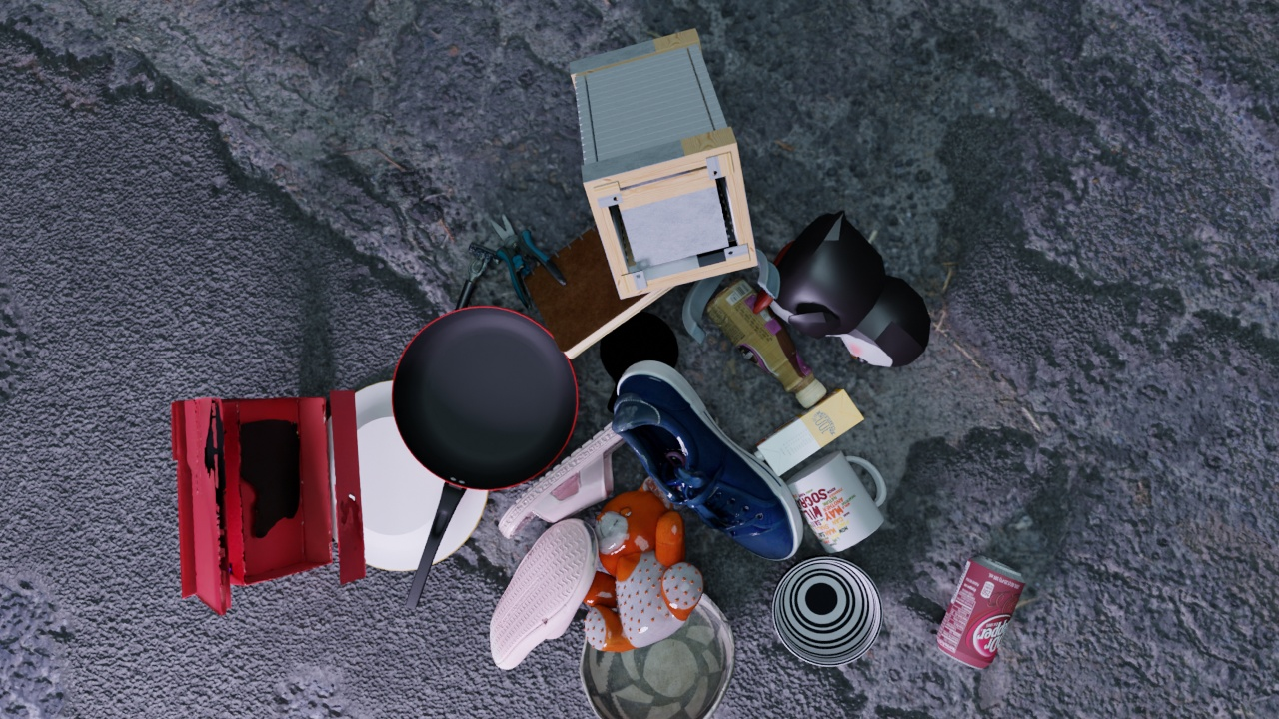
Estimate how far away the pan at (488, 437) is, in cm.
104.7
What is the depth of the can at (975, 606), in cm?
102.4
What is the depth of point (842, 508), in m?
1.003
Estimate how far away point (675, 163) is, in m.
0.887
